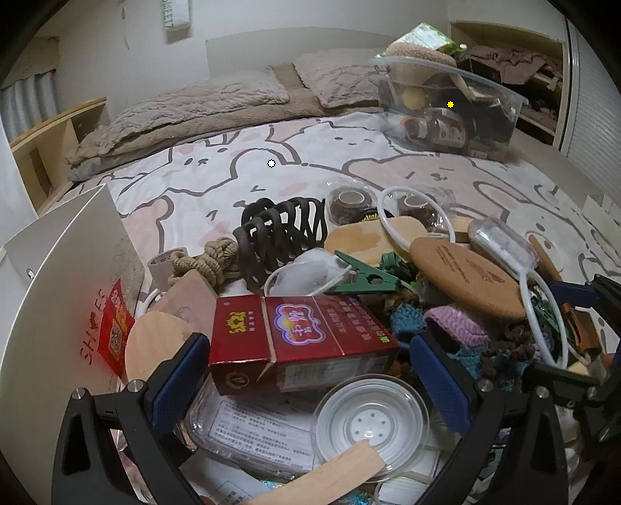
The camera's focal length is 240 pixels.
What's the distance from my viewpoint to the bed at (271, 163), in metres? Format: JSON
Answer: {"answer_m": 0.385}
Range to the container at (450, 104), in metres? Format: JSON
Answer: {"answer_m": 0.344}
